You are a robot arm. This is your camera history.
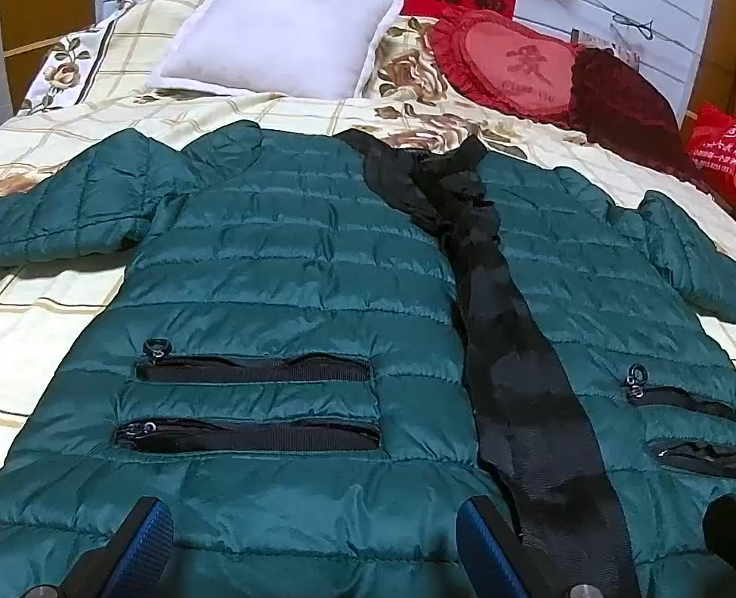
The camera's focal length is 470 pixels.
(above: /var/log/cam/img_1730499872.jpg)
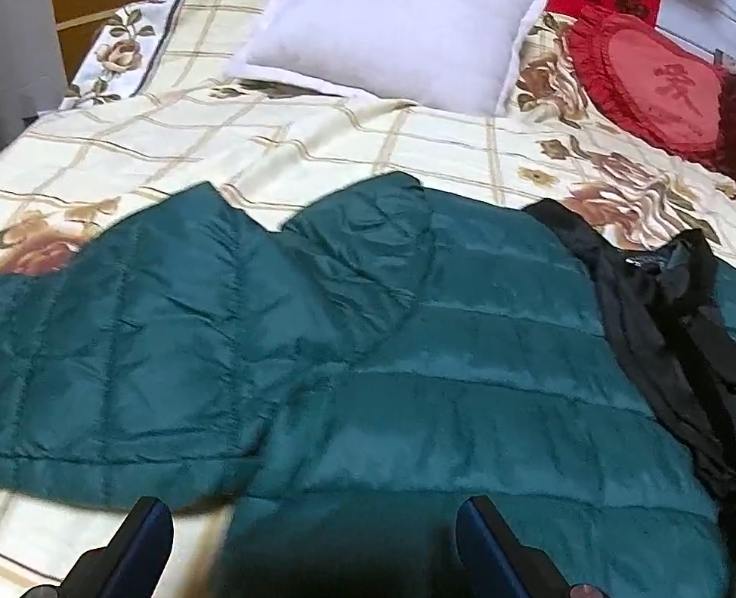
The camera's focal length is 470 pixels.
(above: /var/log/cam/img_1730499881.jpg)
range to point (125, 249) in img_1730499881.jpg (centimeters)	20
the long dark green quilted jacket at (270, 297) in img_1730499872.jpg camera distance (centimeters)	25
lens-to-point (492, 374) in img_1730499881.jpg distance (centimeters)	19
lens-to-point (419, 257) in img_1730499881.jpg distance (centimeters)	25
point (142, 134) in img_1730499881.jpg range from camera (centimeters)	44
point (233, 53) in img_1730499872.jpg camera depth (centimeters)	74
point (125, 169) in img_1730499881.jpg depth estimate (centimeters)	38
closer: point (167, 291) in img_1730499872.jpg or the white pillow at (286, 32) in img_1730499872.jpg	point (167, 291) in img_1730499872.jpg
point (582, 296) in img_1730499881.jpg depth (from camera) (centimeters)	25
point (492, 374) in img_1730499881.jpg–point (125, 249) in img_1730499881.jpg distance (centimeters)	18
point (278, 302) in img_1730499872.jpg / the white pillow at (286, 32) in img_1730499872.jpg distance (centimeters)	73
